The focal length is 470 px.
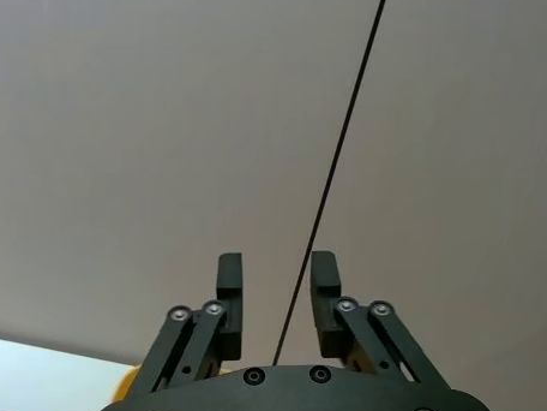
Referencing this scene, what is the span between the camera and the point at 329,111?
371 millimetres

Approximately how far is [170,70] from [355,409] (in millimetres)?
307

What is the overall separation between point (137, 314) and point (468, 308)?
31.2cm

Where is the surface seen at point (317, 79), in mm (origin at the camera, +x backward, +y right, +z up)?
(-362, 33, 95)

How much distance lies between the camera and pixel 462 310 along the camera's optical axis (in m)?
0.442

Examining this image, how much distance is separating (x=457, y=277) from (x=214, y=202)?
0.228m

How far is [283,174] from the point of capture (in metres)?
0.392

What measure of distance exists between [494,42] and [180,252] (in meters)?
0.303

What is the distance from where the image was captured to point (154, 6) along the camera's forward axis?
1.119ft

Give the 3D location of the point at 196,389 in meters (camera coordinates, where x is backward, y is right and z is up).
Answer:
(-0.116, -0.019, -0.046)

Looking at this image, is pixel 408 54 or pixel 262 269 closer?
pixel 408 54

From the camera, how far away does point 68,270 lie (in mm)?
431

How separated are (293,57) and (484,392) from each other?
1.259 feet

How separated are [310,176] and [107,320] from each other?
0.791ft

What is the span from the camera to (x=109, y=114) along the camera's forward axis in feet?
1.225

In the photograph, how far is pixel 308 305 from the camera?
44.6cm

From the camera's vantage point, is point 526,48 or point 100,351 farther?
point 100,351

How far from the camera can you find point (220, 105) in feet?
1.214

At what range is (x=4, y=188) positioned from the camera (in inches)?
15.68

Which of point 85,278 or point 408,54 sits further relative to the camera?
point 85,278

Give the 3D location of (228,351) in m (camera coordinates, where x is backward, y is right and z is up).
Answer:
(-0.152, -0.015, -0.047)
